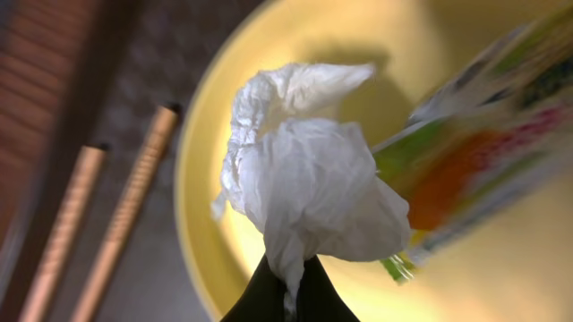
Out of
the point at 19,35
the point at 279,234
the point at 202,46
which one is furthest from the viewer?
the point at 19,35

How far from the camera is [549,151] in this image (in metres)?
0.098

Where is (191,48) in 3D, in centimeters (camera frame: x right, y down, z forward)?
(-4.8, -5.7, 14.9)

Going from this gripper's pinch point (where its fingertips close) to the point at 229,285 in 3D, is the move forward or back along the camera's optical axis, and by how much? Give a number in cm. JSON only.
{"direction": "forward", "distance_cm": 3.4}

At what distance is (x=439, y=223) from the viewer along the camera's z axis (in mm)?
111

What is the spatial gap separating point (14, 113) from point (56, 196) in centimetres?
5.8

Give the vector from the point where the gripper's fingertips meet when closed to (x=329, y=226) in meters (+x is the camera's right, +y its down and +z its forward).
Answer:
(0.013, -0.015, -0.010)

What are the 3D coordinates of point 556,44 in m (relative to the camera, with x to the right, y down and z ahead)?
(0.090, -0.038, 0.095)

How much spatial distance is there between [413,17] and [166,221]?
0.150 meters

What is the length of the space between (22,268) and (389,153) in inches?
8.19

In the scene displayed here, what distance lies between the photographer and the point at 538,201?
120mm

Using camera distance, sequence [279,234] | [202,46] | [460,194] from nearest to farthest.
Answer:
[279,234], [460,194], [202,46]

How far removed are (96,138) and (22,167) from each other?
0.055 meters

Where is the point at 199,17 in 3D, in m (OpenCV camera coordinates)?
(-0.044, -0.073, 0.149)

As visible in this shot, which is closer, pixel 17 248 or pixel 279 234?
pixel 279 234

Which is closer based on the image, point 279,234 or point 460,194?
point 279,234

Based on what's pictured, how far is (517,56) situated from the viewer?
97 mm

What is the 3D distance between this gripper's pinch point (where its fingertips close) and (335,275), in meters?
0.045

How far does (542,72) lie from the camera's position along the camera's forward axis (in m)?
0.097

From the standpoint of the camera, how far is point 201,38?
0.149 meters

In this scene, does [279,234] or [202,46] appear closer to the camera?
[279,234]

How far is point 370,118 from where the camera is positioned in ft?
0.430

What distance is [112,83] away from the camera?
6.15 inches

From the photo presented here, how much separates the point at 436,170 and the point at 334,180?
49 millimetres

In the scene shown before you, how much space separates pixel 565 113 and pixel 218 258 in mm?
142

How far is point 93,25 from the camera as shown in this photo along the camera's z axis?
15.8 centimetres

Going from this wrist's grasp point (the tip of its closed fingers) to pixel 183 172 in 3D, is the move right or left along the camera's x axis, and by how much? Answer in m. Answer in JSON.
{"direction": "left", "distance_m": 0.044}
